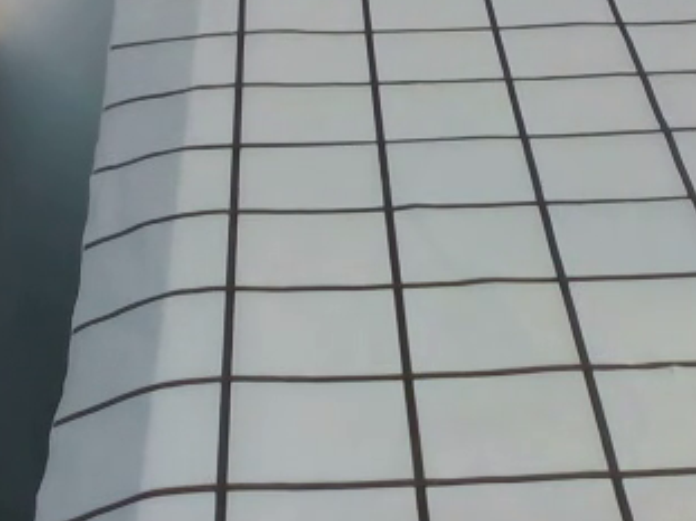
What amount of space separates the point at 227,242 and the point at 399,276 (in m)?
0.059

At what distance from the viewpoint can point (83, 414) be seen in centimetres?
40.1

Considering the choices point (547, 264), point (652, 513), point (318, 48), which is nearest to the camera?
point (652, 513)

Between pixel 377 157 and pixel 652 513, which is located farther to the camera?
pixel 377 157

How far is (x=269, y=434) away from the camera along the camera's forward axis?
385 millimetres

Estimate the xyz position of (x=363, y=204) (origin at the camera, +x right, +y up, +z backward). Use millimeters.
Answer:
(5, 19, -471)

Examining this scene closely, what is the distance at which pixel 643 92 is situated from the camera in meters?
0.534

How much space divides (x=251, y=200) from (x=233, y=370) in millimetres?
85

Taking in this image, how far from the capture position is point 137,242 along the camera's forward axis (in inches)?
18.03

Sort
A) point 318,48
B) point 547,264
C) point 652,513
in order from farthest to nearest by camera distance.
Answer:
point 318,48 → point 547,264 → point 652,513

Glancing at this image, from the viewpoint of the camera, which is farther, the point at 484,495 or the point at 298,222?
the point at 298,222

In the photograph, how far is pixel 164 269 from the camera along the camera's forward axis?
1.457 ft

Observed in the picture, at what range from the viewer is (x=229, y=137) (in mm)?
502

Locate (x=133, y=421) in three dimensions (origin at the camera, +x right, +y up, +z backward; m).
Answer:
(-0.062, -0.046, -0.392)

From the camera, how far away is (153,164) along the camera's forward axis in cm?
49.1

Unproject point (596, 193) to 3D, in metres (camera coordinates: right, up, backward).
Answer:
(0.088, 0.024, -0.480)

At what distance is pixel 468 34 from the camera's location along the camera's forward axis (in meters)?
0.567

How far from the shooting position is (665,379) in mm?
406

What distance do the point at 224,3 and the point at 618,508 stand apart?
0.305m

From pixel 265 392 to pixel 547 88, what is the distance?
0.201 m

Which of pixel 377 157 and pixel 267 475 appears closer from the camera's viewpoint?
pixel 267 475

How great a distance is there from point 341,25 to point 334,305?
0.588 feet

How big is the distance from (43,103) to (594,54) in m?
0.250
